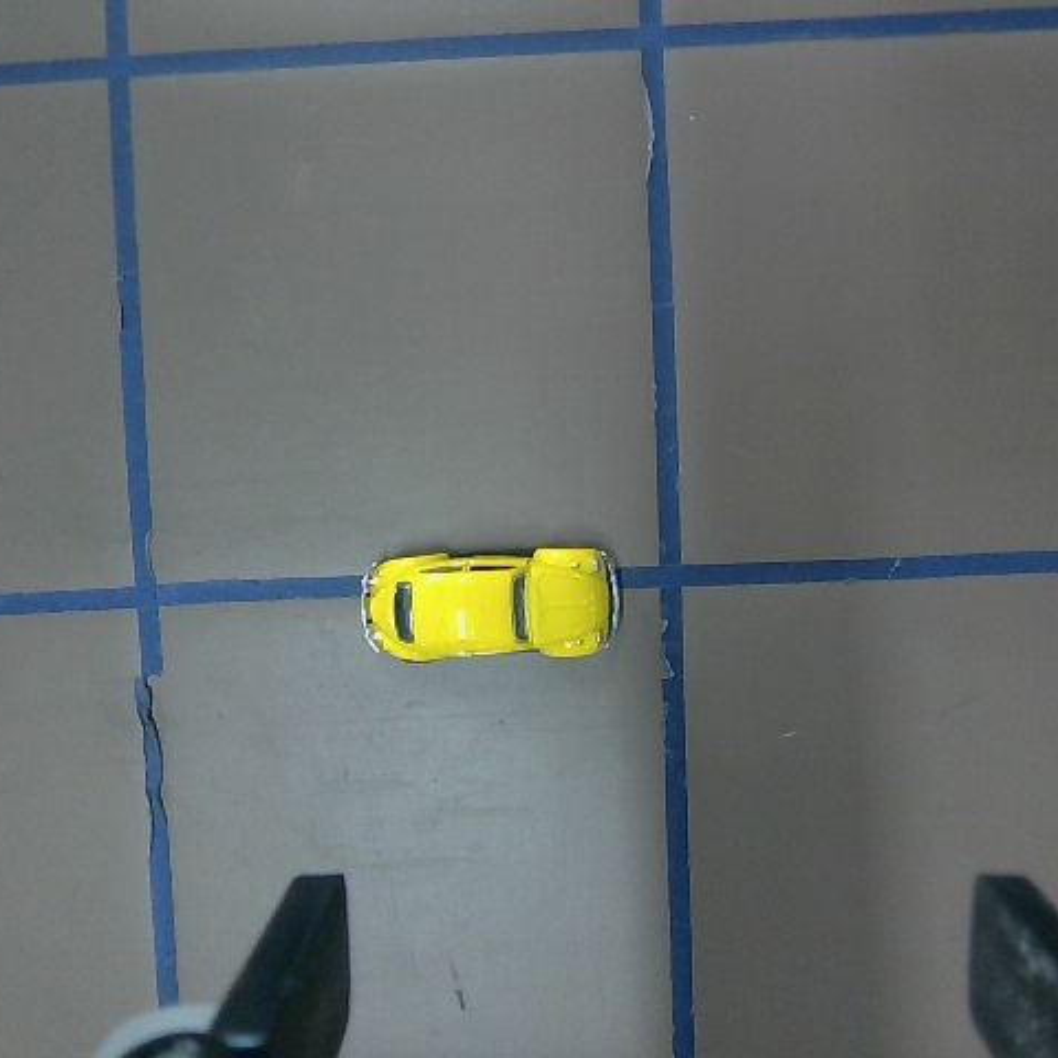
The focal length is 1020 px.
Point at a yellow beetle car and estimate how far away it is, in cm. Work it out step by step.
Pixel: (430, 607)
Edge pixels: (362, 608), (618, 601)
Size in pixels = √((618 − 362)² + (608 − 601)²) = 256 px
Actual size ≈ 11.5 cm
Depth = focal length × actual size ÷ size in pixels = 1020 × 11.5 ÷ 256 = 45.8 cm
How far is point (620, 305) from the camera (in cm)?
45.9
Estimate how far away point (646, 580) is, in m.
0.466
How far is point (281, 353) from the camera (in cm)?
46.5
